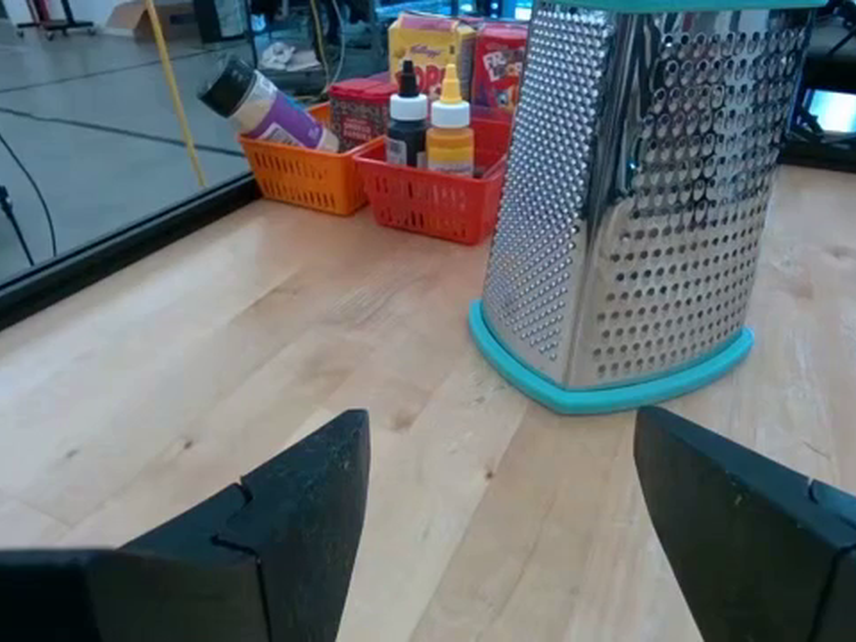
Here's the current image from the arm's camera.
[request] How far does the camera sit from the grater at (660, 81) (inches)? Just the number.
[reply] 8.7
[request] Gripper-to-yellow bottle at (450, 148) alignment offset, please. Use inches. Just the number. Positive means right and down.
[reply] [-0.3, -1.3]
[request] how far forward along the gripper's axis is the yellow bottle at (450, 148) relative to the finger tips
Use inches. Just the number.
[reply] 13.4
[request] What's the left-right and up-down distance between where the gripper is pointing and the grater at (660, 81) (inches)? Just the number. Count right and down as positive.
[reply] [2.8, -2.7]
